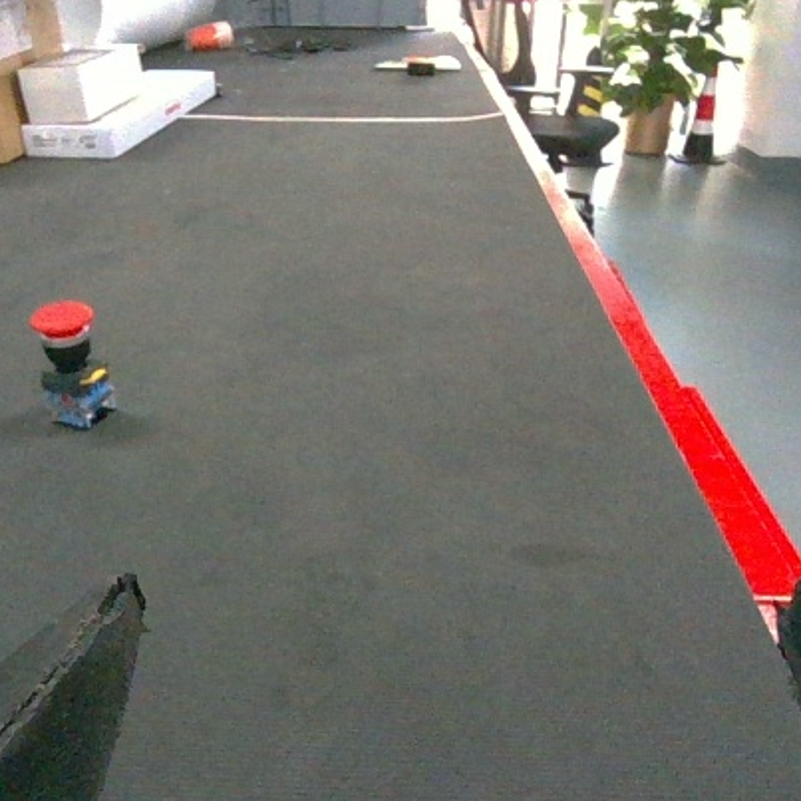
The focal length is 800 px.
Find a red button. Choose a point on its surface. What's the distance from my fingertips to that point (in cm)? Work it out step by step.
Where the fingertips would meet: pixel (456, 598), depth ~ 10.1 cm
Red button: pixel (60, 320), depth ~ 50.3 cm
Ahead = object depth - fingertip depth = 50.3 - 10.1 = 40.2 cm
Right of the fingertips ~ -21.4 cm
Down from the fingertips ~ -8.4 cm
Straight-line distance = sqrt(ahead**2 + right**2 + down**2) = sqrt(40.2**2 + (-21.4)**2 + (-8.4)**2) = 46.3 cm
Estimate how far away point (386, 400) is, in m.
0.581
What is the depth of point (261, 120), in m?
1.449
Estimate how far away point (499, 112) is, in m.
1.503
